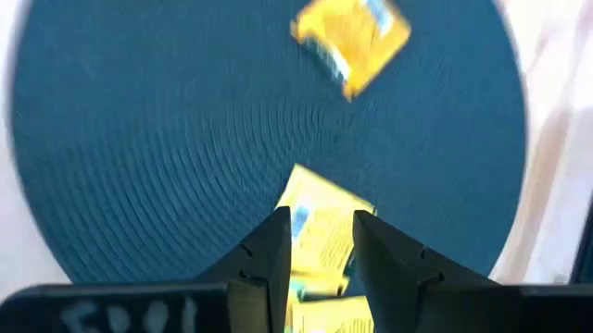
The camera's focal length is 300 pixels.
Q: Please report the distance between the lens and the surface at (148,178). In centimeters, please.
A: 17.7 cm
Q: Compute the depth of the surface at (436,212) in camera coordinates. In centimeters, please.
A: 24.7 cm
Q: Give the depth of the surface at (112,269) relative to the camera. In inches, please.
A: 6.7 in
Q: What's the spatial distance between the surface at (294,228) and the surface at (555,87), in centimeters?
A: 30.2 cm
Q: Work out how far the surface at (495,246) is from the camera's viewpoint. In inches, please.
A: 10.6 in
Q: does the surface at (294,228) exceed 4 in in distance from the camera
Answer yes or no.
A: Yes
